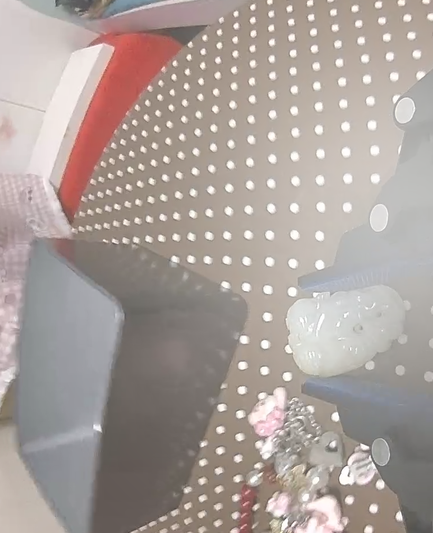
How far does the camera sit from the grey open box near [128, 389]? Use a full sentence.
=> In camera coordinates, the grey open box near [128, 389] has a depth of 12.0 cm.
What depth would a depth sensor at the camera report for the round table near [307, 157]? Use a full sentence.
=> The range from the camera to the round table near [307, 157] is 14.8 cm.
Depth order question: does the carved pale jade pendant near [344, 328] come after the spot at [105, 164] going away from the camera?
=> No.
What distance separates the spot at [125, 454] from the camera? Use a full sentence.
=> The spot at [125, 454] has a depth from the camera of 13.0 cm.
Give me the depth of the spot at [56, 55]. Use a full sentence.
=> The spot at [56, 55] has a depth from the camera of 113.5 cm.
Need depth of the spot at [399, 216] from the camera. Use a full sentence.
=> Along the camera's viewing axis, the spot at [399, 216] is 7.2 cm out.
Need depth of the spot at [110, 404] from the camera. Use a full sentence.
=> The range from the camera to the spot at [110, 404] is 11.6 cm.
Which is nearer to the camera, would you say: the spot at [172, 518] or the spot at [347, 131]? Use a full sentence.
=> Of the spot at [347, 131] and the spot at [172, 518], the one nearer the lens is the spot at [347, 131].
